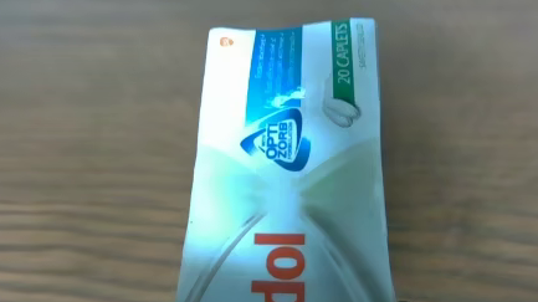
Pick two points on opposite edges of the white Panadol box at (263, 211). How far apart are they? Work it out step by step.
True size: about 4.4 cm
Edges: (190, 211), (384, 211)
Apparent size = 384 - 190 = 194 px
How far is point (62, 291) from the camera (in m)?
0.212
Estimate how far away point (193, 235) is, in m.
0.091
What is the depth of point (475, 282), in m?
0.178
